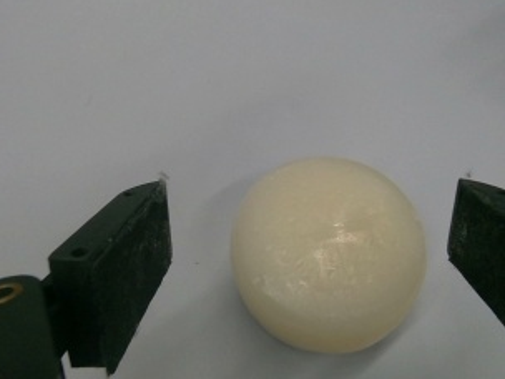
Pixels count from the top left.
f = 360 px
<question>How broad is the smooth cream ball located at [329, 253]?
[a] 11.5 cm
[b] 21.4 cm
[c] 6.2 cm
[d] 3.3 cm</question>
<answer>[c]</answer>
